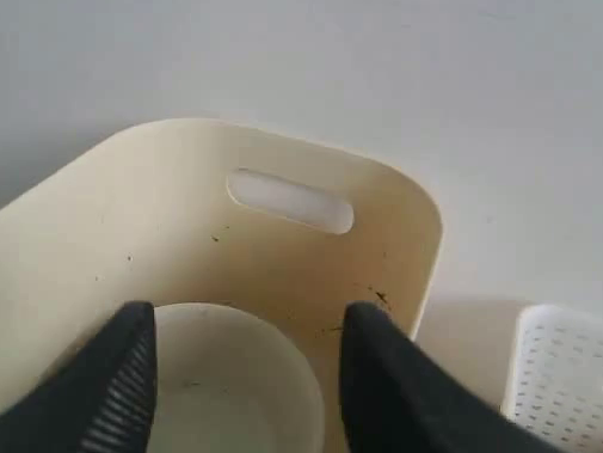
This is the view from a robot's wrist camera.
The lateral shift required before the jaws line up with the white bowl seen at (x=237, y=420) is 0.5 centimetres left.
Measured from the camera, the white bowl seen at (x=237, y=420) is 32.2 centimetres away.
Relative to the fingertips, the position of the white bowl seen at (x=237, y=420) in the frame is lower.
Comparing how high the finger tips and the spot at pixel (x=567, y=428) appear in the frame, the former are higher.
